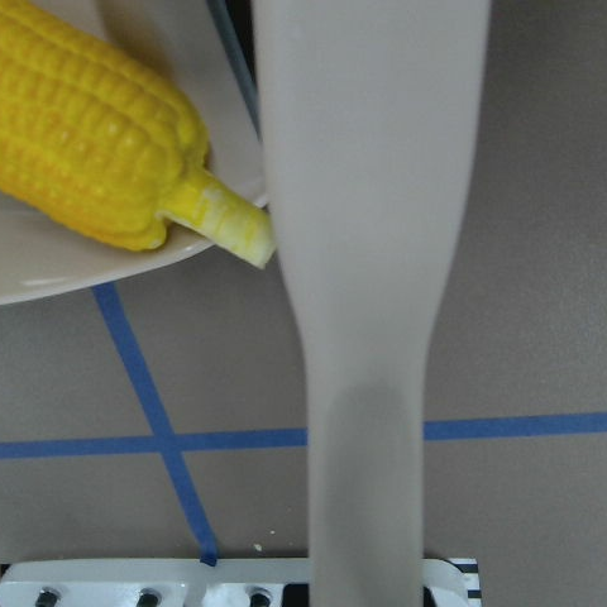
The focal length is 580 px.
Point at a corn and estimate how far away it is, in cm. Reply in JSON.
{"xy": [25, 101], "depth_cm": 14.8}
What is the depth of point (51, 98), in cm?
14.8
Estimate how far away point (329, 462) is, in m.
0.12
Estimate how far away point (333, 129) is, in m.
0.11
